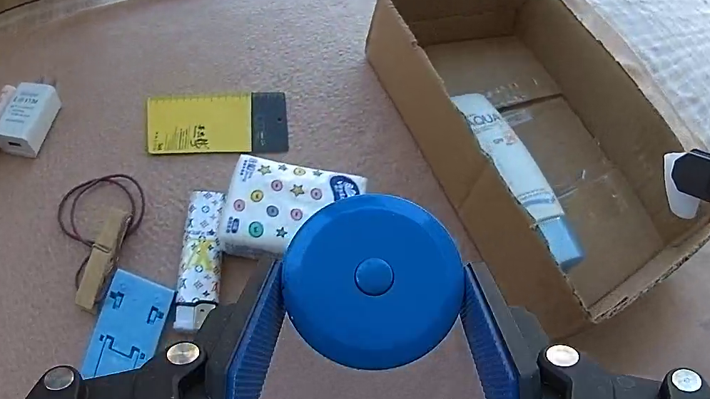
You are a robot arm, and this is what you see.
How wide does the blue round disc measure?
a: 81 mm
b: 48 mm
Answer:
b
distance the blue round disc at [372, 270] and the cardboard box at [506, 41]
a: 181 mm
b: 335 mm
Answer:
b
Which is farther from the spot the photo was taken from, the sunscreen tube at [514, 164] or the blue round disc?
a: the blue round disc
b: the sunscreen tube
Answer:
b
